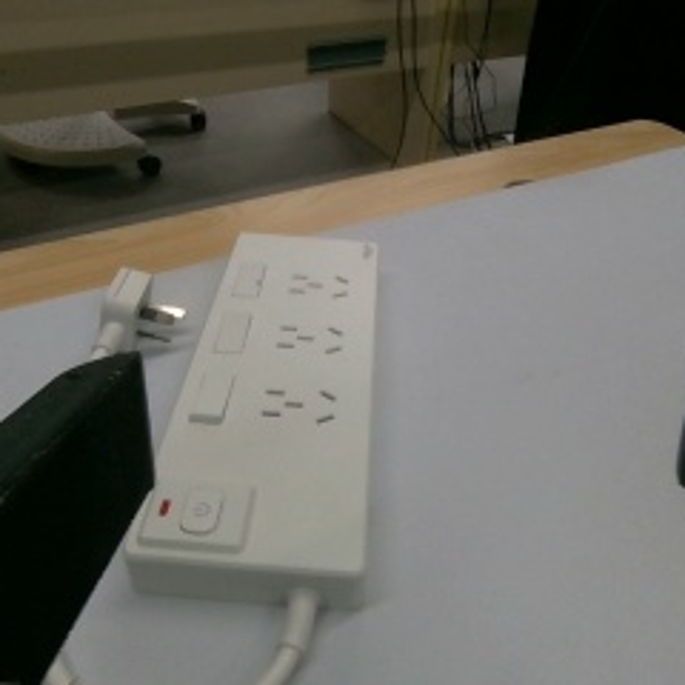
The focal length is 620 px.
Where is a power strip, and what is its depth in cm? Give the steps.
Location: (272, 398)
Edges: (171, 412), (370, 426)
Size in the image = √((370 − 171)² + (426 − 412)²) = 199 px
Real size ≈ 8.5 cm
Depth = focal length × real size / size in the image = 620 × 8.5 / 199 = 26.5 cm
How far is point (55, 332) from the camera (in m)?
0.336
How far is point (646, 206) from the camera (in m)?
0.476
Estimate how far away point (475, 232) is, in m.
0.435
